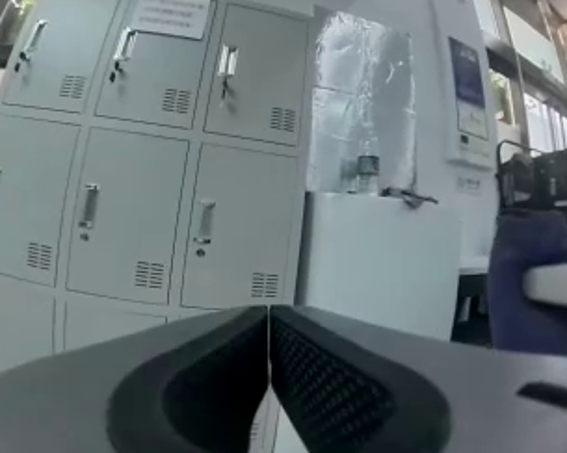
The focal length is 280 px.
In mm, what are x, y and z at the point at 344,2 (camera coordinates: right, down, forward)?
(381, -1262, 1266)

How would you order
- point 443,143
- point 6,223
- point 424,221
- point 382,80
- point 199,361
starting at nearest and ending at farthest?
point 199,361 < point 6,223 < point 424,221 < point 382,80 < point 443,143

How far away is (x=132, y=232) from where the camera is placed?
0.639 metres

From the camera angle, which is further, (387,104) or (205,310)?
(387,104)

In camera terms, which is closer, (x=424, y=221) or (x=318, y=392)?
(x=318, y=392)

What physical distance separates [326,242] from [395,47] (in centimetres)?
80.6

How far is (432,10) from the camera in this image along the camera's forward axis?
4.790ft

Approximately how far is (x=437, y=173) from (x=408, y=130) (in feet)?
2.342

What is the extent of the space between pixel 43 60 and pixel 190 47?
0.429 meters

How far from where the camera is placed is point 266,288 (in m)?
0.745

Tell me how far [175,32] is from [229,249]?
0.624 m

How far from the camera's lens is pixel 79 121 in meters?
0.574

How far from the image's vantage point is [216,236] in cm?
69.9

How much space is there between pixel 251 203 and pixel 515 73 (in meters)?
3.163

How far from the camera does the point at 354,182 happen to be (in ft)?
2.758

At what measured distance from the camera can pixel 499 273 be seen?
193 millimetres

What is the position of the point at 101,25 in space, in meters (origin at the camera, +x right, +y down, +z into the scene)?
(-0.516, -0.546, 0.557)

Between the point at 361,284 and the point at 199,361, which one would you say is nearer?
the point at 199,361

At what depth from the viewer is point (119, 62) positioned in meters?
0.587

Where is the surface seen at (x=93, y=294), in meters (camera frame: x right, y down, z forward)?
(-0.463, 0.187, 0.621)

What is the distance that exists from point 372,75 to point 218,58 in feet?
1.814

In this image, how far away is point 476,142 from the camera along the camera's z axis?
5.090 ft

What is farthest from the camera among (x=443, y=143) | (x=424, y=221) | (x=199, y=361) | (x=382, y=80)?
(x=443, y=143)
